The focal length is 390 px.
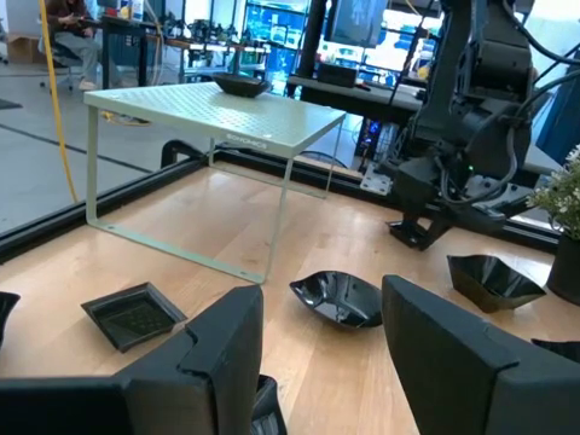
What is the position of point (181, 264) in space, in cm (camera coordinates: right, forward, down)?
(-11.7, 42.0, 5.0)

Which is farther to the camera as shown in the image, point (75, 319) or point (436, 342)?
point (75, 319)

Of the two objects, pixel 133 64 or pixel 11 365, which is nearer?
pixel 11 365

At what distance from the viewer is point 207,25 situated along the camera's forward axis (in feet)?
14.313

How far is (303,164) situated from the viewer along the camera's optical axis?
0.766 metres

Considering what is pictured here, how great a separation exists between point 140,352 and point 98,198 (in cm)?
25.3

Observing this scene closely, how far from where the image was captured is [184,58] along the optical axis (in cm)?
443.3

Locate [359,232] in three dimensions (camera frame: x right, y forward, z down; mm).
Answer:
(103, 586, 22)

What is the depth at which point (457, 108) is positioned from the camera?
47.7 centimetres

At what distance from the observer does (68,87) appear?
4.595 meters

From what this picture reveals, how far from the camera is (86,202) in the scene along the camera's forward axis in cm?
45.2

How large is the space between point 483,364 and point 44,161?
3232 mm

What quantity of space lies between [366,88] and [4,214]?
1.964 meters

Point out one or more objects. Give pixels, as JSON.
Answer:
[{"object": "green perforated stand", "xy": [220, 115]}]

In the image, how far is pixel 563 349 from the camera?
0.365 meters

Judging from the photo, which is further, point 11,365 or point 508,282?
point 508,282

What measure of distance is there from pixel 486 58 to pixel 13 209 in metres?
2.363

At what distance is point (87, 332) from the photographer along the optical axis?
1.008 feet
